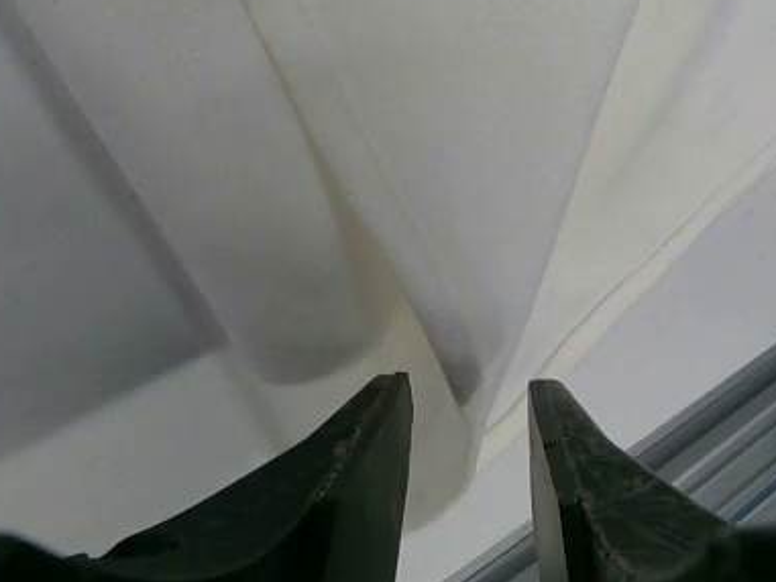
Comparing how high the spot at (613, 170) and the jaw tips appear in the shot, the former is higher.
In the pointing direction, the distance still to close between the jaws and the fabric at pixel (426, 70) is 2 inches.
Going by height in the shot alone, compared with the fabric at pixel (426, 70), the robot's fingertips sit lower.
